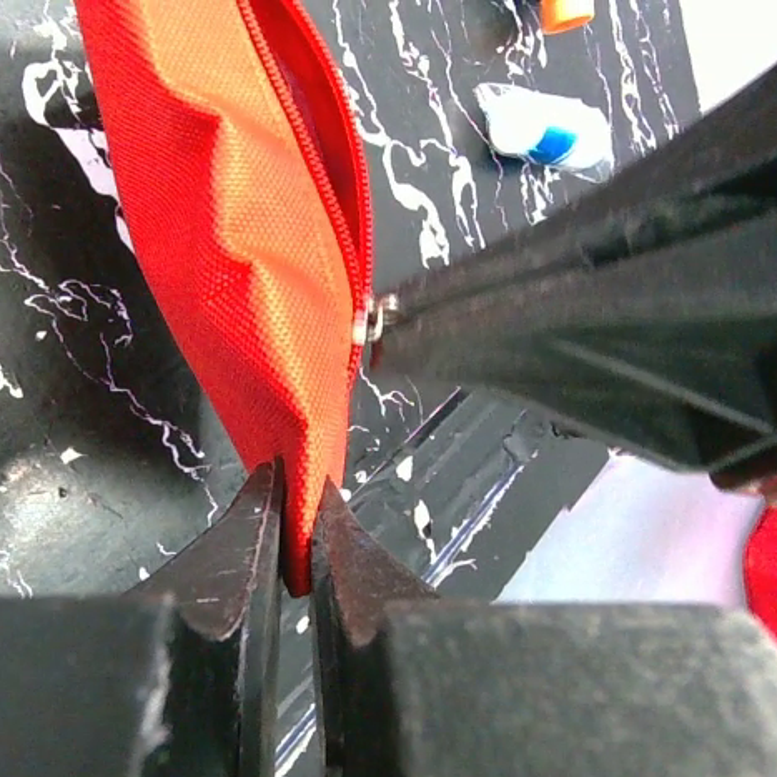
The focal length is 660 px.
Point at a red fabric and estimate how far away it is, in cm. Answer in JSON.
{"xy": [237, 153], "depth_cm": 11.5}
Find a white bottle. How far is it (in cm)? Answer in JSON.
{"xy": [554, 132], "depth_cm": 36.0}
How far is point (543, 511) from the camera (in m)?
0.420
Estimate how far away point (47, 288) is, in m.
0.222
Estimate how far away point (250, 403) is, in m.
0.123
